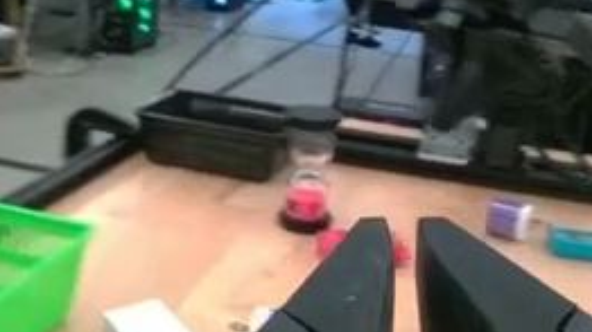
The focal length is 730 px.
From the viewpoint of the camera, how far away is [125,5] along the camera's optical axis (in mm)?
4386

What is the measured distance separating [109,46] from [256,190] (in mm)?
4054

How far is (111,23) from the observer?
174.96 inches

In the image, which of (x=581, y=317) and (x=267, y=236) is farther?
(x=267, y=236)

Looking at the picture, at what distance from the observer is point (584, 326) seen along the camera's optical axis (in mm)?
71

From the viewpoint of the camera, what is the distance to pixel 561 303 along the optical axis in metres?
0.076

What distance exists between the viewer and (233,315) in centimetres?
48.2

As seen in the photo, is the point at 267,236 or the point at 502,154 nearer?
the point at 267,236

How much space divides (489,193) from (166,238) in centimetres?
32.7

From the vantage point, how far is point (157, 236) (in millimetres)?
580

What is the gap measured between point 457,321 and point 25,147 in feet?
10.064

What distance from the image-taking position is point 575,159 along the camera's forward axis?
30.39 inches

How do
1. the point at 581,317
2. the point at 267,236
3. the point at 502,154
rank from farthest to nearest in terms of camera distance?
the point at 502,154 → the point at 267,236 → the point at 581,317

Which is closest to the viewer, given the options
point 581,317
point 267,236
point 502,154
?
point 581,317

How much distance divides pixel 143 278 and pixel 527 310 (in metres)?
0.466

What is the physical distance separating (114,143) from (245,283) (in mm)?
272

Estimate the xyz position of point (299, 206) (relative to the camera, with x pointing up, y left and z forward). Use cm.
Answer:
(-3.3, -0.4, 60.9)

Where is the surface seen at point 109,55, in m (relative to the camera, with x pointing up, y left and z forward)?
(0.677, 1.126, 4.460)

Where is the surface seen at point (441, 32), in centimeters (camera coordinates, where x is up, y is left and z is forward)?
(9.8, -10.8, 53.0)

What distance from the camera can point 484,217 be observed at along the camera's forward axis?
66.9 centimetres

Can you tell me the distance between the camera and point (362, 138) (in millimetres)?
815

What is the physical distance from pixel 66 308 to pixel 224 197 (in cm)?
22.9
